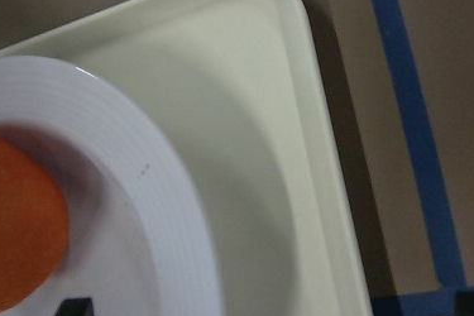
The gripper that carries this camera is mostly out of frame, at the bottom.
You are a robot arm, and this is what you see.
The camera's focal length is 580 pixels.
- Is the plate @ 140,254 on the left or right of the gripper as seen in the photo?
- Left.
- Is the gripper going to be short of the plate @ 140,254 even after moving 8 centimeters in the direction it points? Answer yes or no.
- Yes.
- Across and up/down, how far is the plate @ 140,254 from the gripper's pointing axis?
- 5.2 centimeters left, 2.3 centimeters down.
